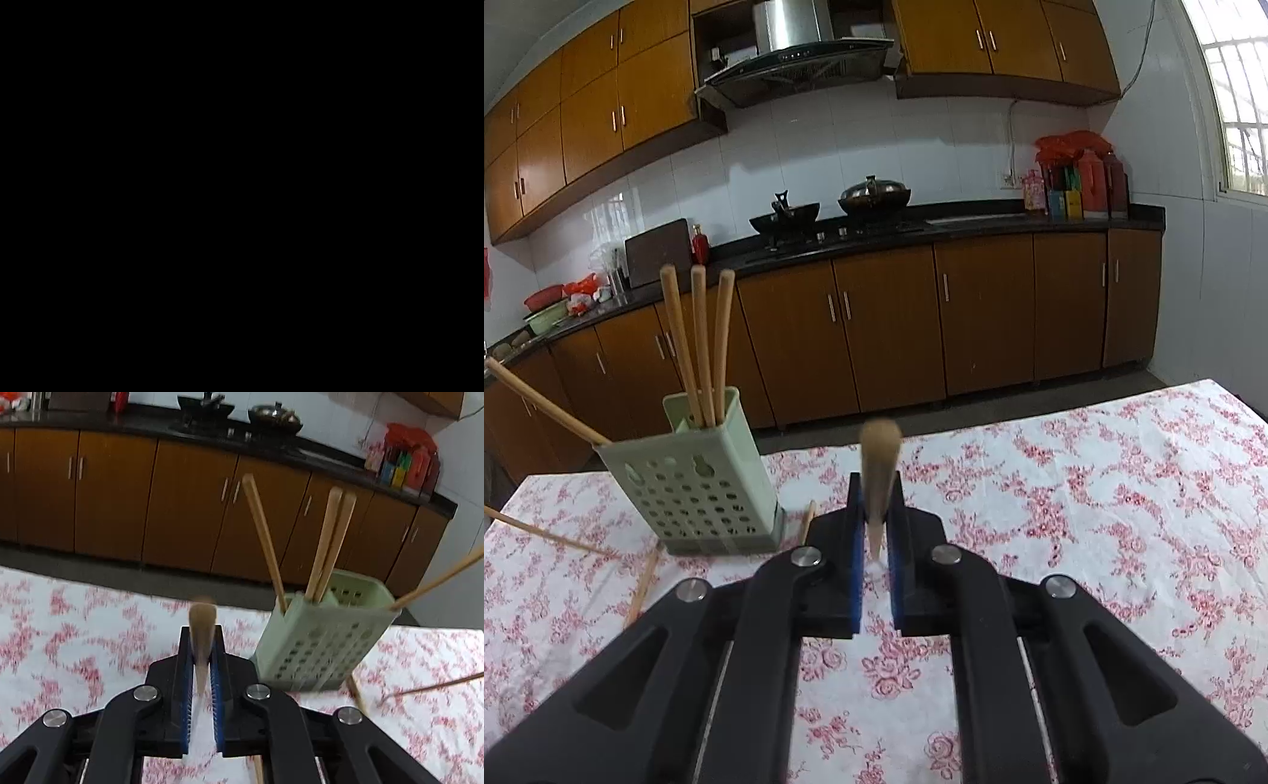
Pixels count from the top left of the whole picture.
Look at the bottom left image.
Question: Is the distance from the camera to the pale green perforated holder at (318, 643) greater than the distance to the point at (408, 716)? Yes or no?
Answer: no

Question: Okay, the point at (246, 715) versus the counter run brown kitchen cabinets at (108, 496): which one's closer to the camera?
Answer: the point at (246, 715)

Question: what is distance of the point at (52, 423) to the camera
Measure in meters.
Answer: 1.002 m

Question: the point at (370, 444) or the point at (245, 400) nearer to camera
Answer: the point at (245, 400)

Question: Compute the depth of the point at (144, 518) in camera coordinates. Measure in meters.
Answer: 1.370 m

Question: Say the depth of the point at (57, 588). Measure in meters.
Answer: 0.362 m

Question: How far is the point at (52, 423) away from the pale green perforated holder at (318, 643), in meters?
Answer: 1.443 m

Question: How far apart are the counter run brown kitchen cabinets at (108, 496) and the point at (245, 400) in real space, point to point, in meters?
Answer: 1.058 m

